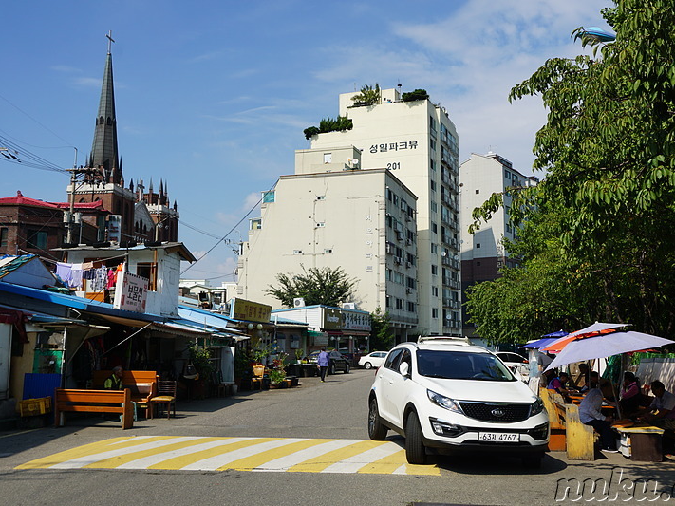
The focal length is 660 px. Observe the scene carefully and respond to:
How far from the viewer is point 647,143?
25.5ft

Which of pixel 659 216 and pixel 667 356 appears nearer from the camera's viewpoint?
pixel 659 216

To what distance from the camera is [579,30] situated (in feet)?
33.0

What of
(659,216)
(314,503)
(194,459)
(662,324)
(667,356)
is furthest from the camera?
(662,324)

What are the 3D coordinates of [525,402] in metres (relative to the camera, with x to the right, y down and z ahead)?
(2.62, 2.08, 9.19)

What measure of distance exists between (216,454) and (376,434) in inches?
122

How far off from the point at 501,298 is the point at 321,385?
1439cm

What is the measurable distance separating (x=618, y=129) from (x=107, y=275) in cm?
1988

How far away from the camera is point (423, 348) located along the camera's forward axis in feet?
36.3

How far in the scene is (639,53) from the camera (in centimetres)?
739

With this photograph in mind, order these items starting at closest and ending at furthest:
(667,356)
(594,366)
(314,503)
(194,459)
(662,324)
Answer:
(314,503) < (194,459) < (667,356) < (594,366) < (662,324)

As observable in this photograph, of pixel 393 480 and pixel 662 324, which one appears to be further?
pixel 662 324

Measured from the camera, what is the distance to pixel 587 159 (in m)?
10.6

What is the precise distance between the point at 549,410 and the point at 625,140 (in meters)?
5.56

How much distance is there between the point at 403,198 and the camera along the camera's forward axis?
75904mm

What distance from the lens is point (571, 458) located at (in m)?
10.4

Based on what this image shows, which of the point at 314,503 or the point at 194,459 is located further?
the point at 194,459

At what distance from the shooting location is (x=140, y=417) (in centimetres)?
1693

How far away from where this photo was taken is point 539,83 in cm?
1135

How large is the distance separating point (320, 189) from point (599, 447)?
202 feet

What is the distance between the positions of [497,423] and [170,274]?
67.4 feet

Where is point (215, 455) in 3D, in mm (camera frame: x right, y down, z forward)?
(-1936, 3199, 10496)

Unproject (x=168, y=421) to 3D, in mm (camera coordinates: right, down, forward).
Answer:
(-4120, 4098, 16199)
